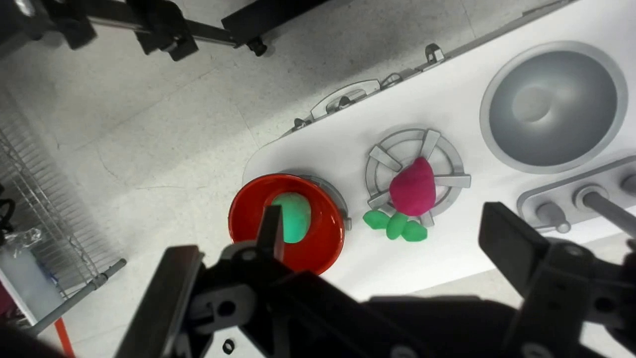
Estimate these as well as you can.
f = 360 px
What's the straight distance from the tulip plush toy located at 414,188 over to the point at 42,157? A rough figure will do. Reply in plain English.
distance from the tulip plush toy located at 414,188 to the point at 42,157 is roughly 1238 mm
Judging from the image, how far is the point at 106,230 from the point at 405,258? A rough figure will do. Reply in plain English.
The point at 106,230 and the point at 405,258 sit about 1071 mm from each other.
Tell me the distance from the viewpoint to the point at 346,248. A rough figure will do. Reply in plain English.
Seen from the camera, the point at 346,248 lies at a depth of 561 mm.
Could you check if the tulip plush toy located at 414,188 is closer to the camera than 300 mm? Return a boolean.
false
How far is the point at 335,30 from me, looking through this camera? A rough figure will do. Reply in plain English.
Seen from the camera, the point at 335,30 lies at a depth of 913 mm.
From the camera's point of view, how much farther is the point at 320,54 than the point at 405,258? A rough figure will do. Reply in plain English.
The distance from the camera to the point at 320,54 exceeds that to the point at 405,258 by 390 mm.
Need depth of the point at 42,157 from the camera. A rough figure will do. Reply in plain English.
Along the camera's viewing axis, the point at 42,157 is 1175 mm out.
